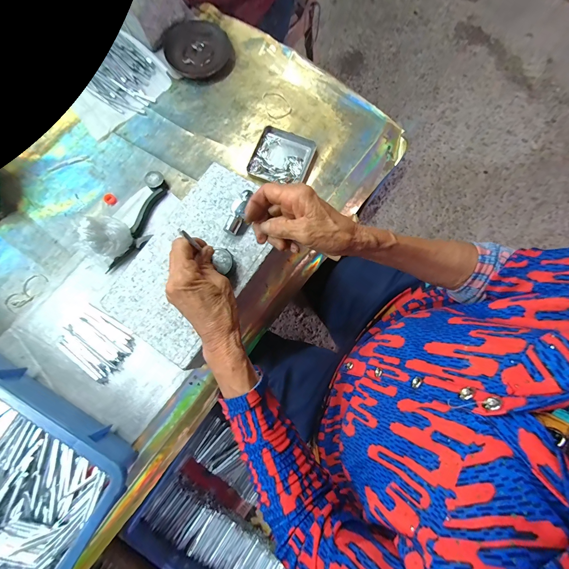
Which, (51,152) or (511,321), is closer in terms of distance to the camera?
(511,321)

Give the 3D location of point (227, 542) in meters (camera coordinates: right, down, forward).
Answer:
(-0.120, 0.548, 0.575)

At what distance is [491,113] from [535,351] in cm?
136.9

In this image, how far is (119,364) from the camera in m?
0.394

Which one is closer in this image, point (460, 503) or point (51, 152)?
point (460, 503)

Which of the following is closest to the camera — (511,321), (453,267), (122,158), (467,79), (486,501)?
(486,501)

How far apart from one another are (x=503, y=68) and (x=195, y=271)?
1.652 m

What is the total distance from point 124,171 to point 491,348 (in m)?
0.566

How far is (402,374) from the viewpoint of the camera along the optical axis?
27.3 cm

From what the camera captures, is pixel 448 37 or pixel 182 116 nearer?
pixel 182 116

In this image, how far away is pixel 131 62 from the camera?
508 mm

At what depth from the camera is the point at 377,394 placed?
0.967ft

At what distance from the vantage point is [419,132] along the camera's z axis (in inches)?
43.64

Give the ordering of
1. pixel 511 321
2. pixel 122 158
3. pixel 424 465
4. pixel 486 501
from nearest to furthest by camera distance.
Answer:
1. pixel 486 501
2. pixel 424 465
3. pixel 511 321
4. pixel 122 158

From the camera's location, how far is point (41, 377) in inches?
15.54

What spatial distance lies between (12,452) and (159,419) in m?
0.181

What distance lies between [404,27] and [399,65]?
27.4 cm

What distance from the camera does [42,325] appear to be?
0.409 meters

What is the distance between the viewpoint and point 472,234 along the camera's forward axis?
989mm

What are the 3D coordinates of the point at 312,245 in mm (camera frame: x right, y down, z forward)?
(27, -39, 265)

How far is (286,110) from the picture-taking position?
489 mm

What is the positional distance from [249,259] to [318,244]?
0.375ft

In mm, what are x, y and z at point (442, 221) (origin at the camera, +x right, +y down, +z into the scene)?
(585, -235, 1003)
